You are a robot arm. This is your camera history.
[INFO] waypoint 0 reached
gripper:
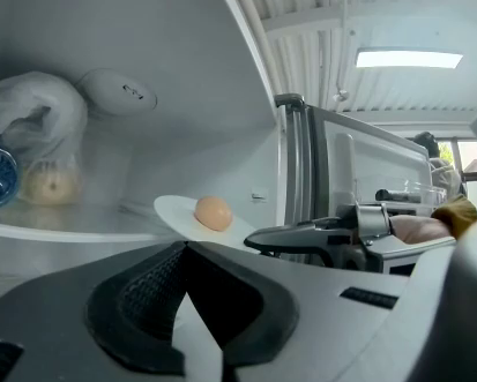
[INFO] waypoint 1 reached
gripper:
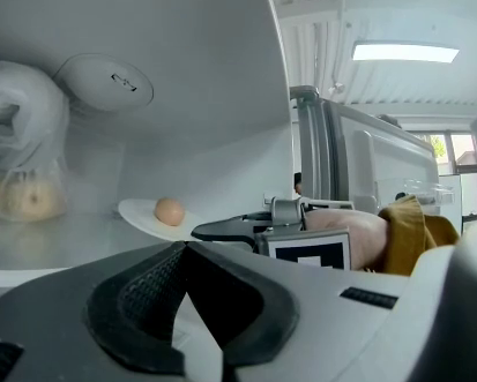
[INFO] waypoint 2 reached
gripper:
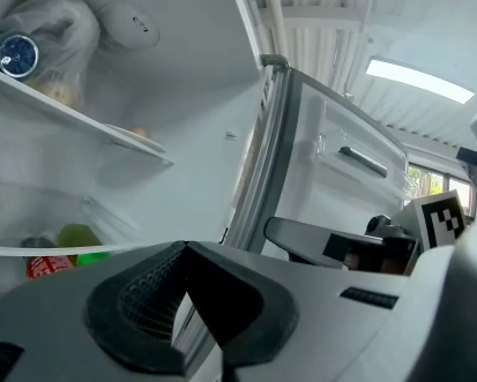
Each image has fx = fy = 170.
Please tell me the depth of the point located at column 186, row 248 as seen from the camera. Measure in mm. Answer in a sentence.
From where the picture was taken, the point located at column 186, row 248 is about 102mm away.

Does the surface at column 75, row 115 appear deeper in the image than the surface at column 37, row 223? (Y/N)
N

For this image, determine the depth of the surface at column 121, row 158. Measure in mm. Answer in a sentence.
The estimated depth of the surface at column 121, row 158 from the camera is 405mm.

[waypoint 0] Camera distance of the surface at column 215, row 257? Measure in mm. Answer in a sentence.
Along the camera's viewing axis, the surface at column 215, row 257 is 93mm out.

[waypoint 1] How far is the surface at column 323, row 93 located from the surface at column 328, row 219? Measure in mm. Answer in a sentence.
The distance separating the surface at column 323, row 93 and the surface at column 328, row 219 is roughly 2587mm.

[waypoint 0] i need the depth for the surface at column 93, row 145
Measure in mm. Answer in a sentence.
Relative to the camera, the surface at column 93, row 145 sits at a depth of 323mm.

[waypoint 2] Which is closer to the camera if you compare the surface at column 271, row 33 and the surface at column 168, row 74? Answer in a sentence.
Between the surface at column 271, row 33 and the surface at column 168, row 74, the one closer to the camera is the surface at column 168, row 74.

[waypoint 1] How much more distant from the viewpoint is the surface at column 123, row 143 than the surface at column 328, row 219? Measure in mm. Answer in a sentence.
Behind the surface at column 328, row 219, at a greater camera distance, sits the surface at column 123, row 143, by 204mm.

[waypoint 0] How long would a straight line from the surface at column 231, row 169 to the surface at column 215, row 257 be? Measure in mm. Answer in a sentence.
The surface at column 215, row 257 lies at a distance from the surface at column 231, row 169 of about 268mm.

